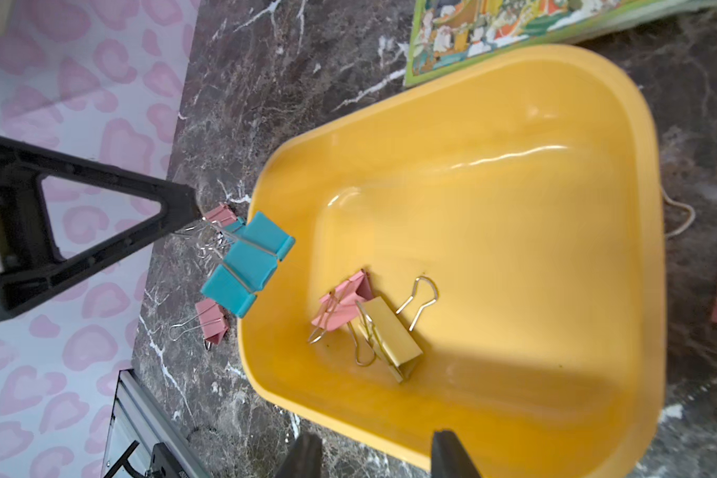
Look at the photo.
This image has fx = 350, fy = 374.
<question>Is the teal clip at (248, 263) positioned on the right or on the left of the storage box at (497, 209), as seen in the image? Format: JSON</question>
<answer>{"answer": "left"}</answer>
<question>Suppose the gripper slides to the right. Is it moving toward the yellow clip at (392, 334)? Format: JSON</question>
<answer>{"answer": true}</answer>
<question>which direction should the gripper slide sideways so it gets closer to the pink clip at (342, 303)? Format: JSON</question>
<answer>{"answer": "left"}</answer>
